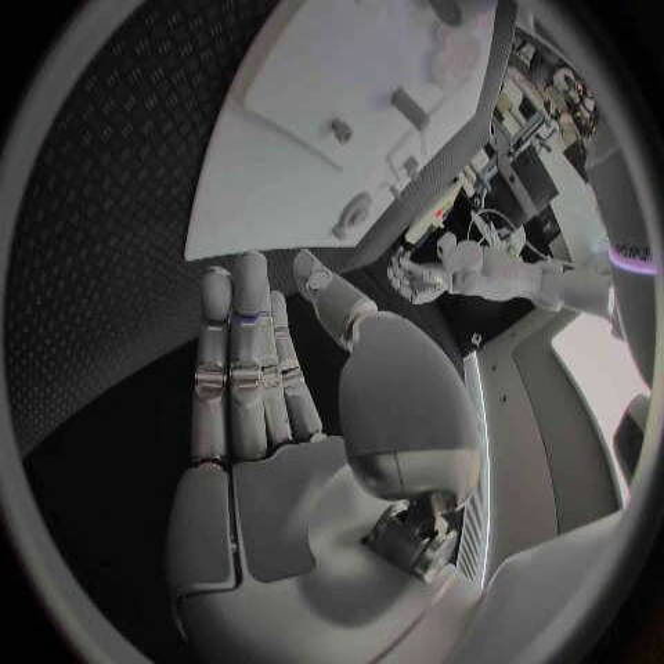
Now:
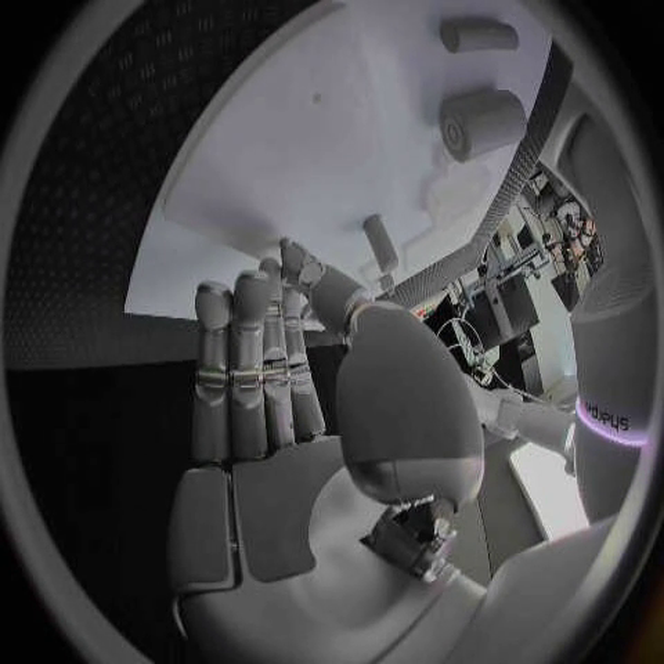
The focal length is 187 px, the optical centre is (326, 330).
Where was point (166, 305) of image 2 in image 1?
[224, 238]
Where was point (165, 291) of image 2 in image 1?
[224, 218]
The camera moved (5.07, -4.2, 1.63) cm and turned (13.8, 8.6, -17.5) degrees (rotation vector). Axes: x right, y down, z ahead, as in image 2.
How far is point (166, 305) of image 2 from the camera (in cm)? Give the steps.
In image 1: (224, 238)
Lens distortion: too large to triangulate
Depth by eye ~ 13.3 cm
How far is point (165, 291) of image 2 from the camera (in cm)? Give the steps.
In image 1: (224, 218)
Lens distortion: too large to triangulate
Depth by eye ~ 12.0 cm
